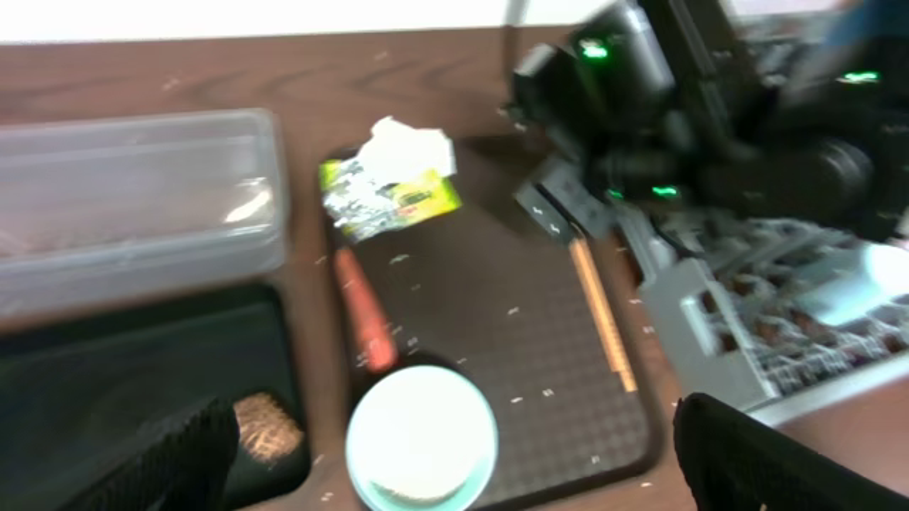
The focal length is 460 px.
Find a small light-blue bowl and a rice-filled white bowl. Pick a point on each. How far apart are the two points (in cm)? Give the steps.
Small light-blue bowl: pixel (421, 375), depth ≈ 39.8 cm
Rice-filled white bowl: pixel (421, 432), depth ≈ 40.7 cm
Difference across the image ≈ 5.3 cm
Depth difference = 40.7 - 39.8 = 0.9 cm
Straight-line distance = sqrt(difference across the image^2 + depth difference^2) = sqrt(5.3^2 + 0.9^2) = 5.4 cm
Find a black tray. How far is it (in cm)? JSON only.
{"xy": [102, 374], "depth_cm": 39.6}
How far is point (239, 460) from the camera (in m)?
0.384
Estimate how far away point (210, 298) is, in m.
0.425
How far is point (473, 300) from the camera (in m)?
0.486
